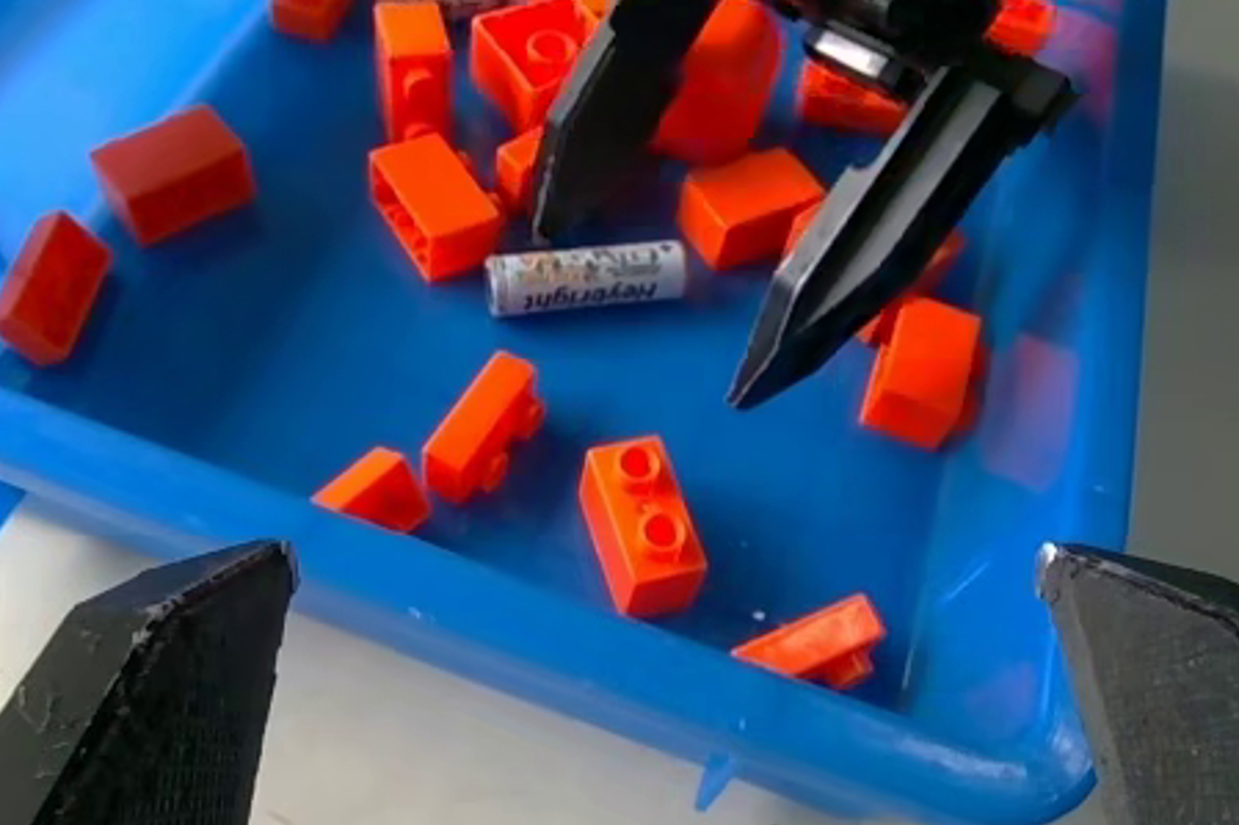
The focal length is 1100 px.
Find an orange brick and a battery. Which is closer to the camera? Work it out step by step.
Orange brick: at (636, 511), depth: about 20.0 cm
Battery: at (630, 271), depth: about 23.7 cm
Comparison: 20.0 < 23.7
Closer: orange brick
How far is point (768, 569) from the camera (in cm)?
21.7
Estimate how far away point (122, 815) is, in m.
0.066
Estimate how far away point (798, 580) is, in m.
0.216
